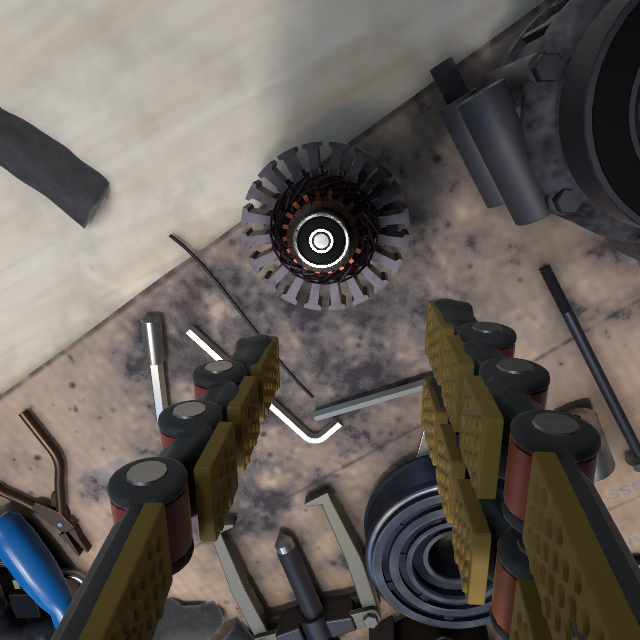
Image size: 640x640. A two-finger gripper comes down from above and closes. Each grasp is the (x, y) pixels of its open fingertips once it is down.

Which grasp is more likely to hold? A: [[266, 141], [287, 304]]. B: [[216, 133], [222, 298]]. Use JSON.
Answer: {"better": "A", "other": "misses"}

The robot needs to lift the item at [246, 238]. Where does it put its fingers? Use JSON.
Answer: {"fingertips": [[291, 309], [422, 211]]}

